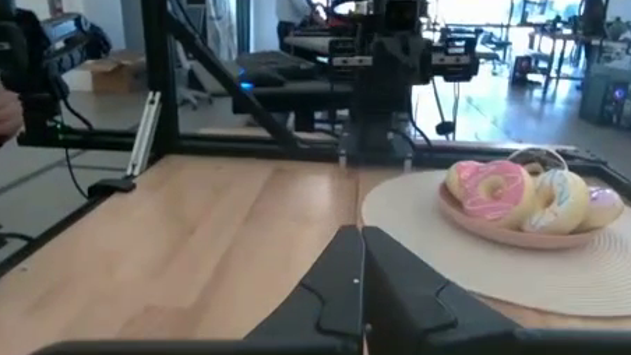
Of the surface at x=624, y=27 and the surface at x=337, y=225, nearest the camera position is the surface at x=337, y=225.
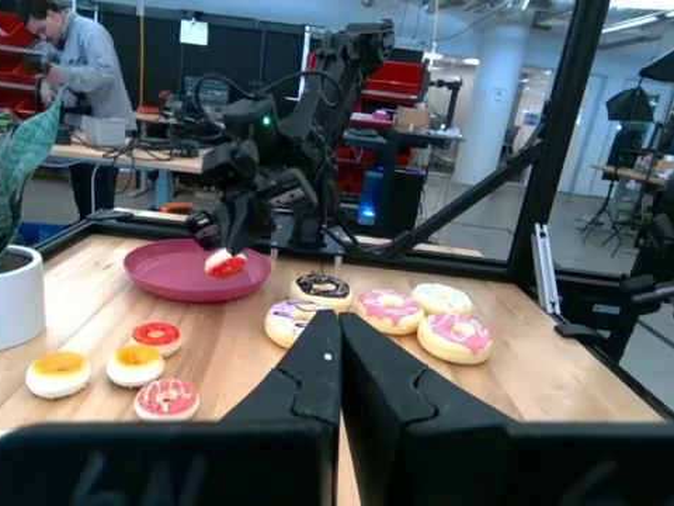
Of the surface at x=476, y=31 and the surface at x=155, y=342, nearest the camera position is the surface at x=155, y=342.
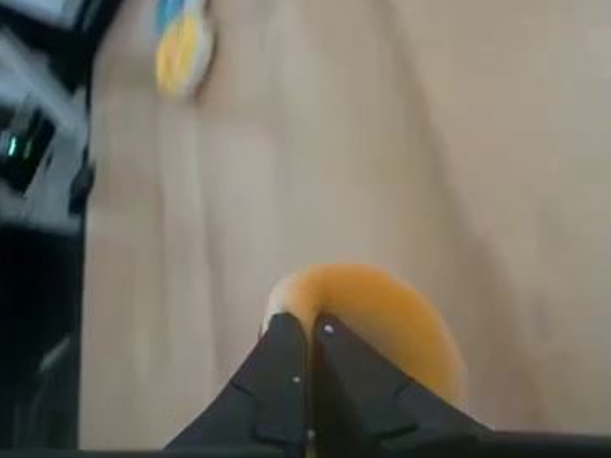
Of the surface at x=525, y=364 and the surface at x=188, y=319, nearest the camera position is the surface at x=525, y=364.
